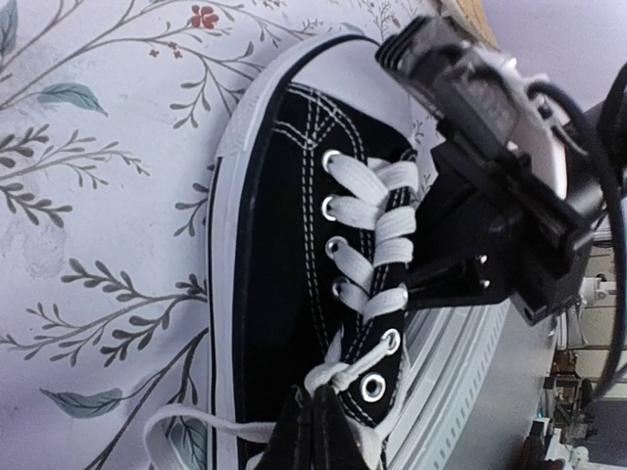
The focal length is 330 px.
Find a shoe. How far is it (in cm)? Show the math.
Pixel: (310, 252)
Edges: (209, 239), (406, 290)
Apparent span = √((406 - 209)² + (290 - 239)²) = 203 px
True span ≈ 7.2 cm
Distance = focal length × true span / apparent span = 330 × 7.2 / 203 = 11.7 cm
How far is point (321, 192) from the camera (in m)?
0.127
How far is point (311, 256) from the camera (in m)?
0.126
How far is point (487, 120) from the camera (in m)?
0.093
